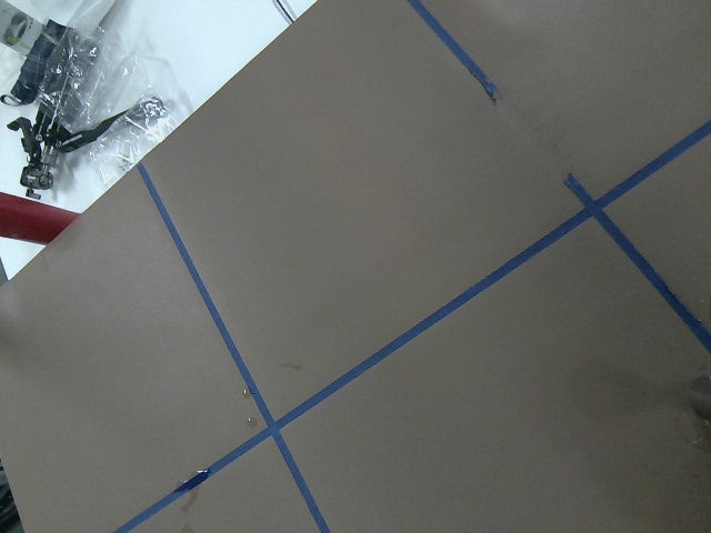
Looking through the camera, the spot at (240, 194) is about 628 mm away.
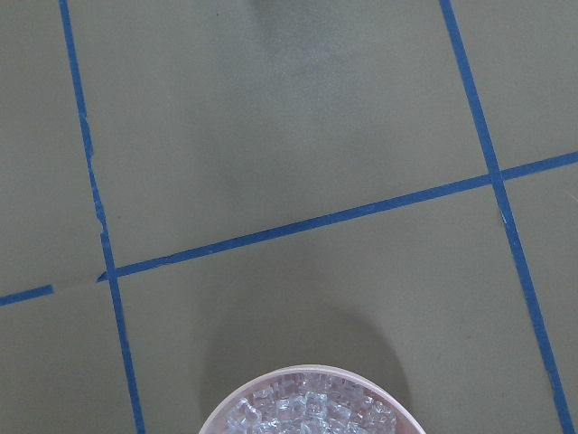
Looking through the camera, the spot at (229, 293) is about 431 mm away.
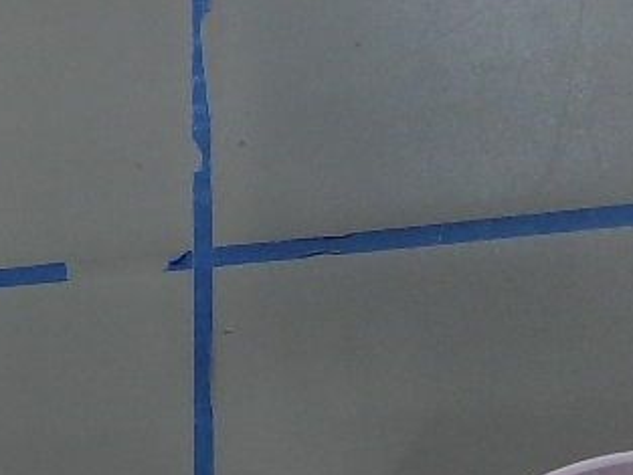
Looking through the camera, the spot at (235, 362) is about 440 mm away.
